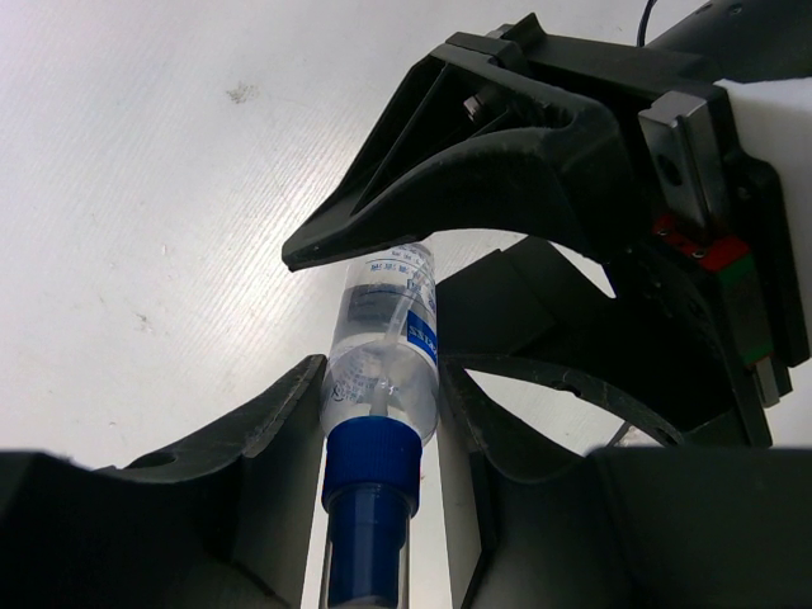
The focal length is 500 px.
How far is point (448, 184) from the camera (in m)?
0.109
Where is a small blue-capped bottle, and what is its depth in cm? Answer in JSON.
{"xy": [378, 390], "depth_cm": 12.1}
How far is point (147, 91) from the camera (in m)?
0.368
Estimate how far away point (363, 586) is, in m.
0.093
